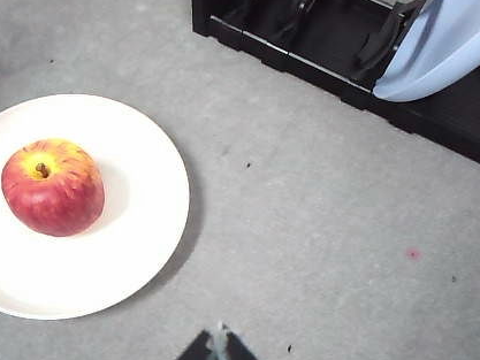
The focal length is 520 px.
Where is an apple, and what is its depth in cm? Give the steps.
Location: (50, 180)
Opposite edges: (31, 144), (76, 232)
Size in the image = √((76 − 31)² + (232 − 144)²) = 99 px
Physical size ≈ 7.1 cm
Depth = focal length × physical size ÷ size in the image = 520 × 7.1 ÷ 99 = 37.3 cm
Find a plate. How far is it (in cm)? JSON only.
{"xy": [27, 273], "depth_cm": 41.7}
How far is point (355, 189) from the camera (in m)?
0.455
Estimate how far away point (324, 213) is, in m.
0.446
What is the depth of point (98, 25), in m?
0.513
